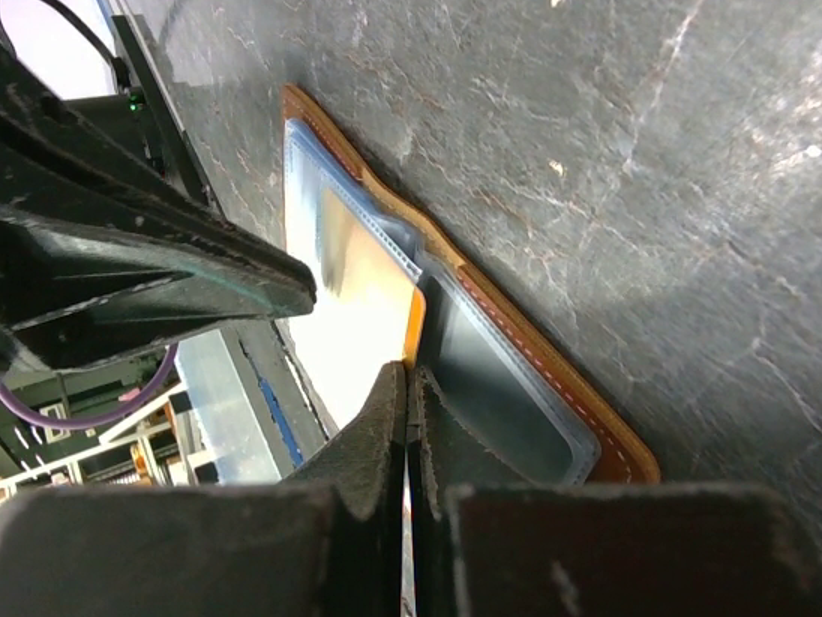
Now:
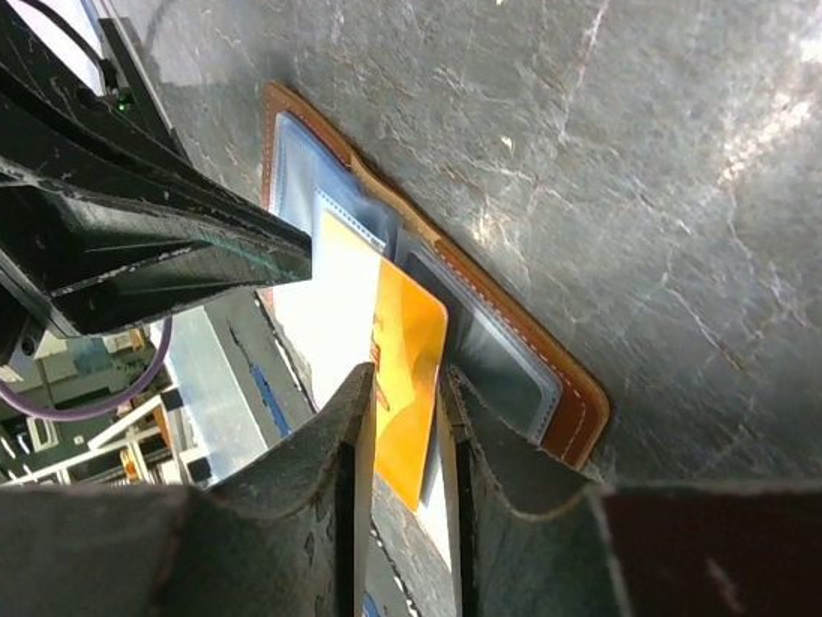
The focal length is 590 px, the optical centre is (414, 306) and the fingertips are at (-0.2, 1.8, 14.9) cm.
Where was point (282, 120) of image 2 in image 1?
[290, 128]
